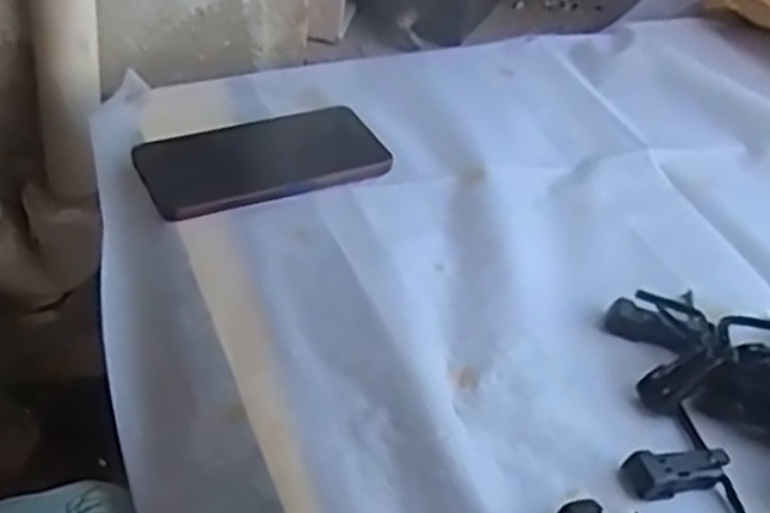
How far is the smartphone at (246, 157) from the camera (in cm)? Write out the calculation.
Edges: (144, 187), (380, 141)
Real size across the view ≈ 16.4 cm
Apparent size = sqrt((380 - 144)^2 + (187 - 141)^2) = 240 px
Focal length ≈ 900 px
Distance = focal length * real size / apparent size = 900 * 16.4 / 240 = 61.5 cm
